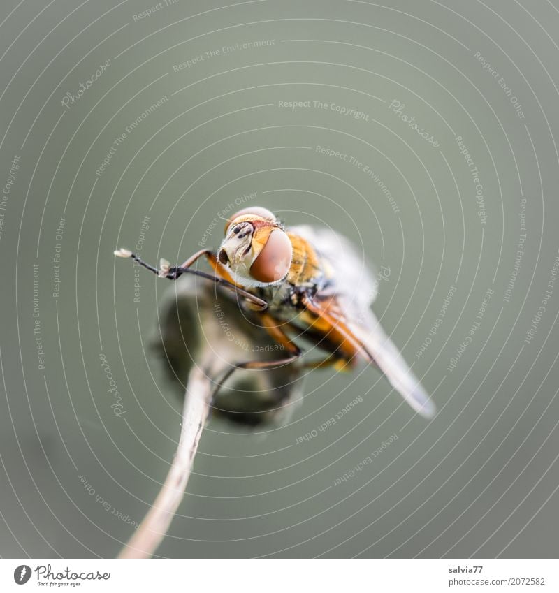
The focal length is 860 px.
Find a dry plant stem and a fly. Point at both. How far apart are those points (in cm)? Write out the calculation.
Dry plant stem: pixel (176, 471), depth ≈ 2.9 cm
Fly: pixel (302, 296), depth ≈ 3.4 cm
Offset across the image ≈ 0.7 cm
Depth offset = 3.4 - 2.9 = 0.5 cm
Straight-line distance = √(offset across the image² + depth offset²) = √(0.7² + 0.5²) = 0.9 cm
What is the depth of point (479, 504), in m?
0.04
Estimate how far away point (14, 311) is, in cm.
3.7
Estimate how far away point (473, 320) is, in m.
0.04
